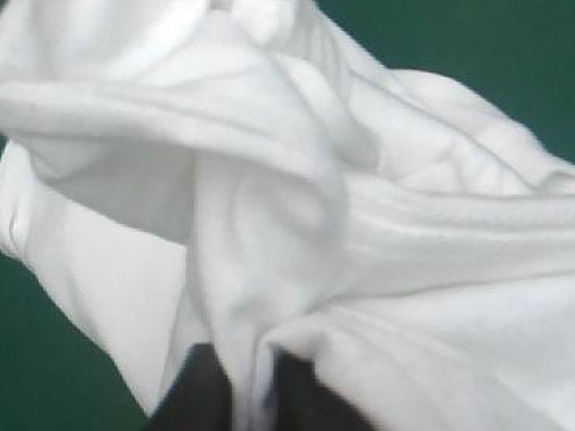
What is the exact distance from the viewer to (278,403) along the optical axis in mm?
104

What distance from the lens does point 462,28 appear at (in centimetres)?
26.7

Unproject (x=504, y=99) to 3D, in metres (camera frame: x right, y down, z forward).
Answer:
(0.070, -0.038, 0.252)

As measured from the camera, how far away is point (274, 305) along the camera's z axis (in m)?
0.114

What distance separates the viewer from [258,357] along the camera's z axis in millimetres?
109

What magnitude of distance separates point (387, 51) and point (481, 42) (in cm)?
3.4

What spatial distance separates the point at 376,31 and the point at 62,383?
0.606ft

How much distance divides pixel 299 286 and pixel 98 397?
0.672ft

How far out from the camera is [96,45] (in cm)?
12.2

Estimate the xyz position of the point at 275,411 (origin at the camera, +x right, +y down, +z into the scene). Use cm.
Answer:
(-0.2, 2.8, 11.2)

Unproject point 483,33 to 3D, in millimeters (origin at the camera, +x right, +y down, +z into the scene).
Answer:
(66, -62, 263)

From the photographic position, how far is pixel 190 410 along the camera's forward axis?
0.312 ft

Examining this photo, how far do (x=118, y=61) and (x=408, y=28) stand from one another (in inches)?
6.89

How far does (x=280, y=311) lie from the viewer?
11.4 centimetres

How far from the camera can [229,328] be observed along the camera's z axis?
11.2 cm

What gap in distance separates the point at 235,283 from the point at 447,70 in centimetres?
17.4

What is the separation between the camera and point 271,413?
0.109 meters
